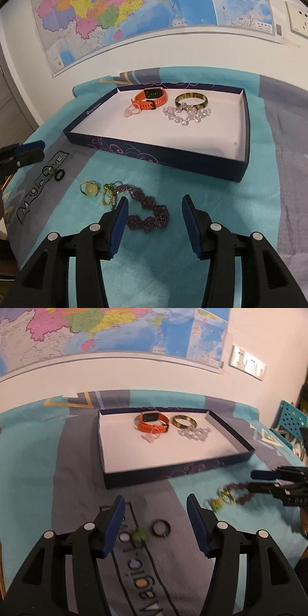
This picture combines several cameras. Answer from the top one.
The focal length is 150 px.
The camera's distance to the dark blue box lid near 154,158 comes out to 17 centimetres.
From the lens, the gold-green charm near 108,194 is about 16 centimetres away.
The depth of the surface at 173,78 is 34 centimetres.
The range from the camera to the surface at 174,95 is 28 centimetres.
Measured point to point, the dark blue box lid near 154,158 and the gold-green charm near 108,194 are 7 centimetres apart.
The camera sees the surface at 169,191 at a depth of 14 centimetres.
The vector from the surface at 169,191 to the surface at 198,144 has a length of 8 centimetres.
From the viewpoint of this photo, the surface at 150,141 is 21 centimetres away.
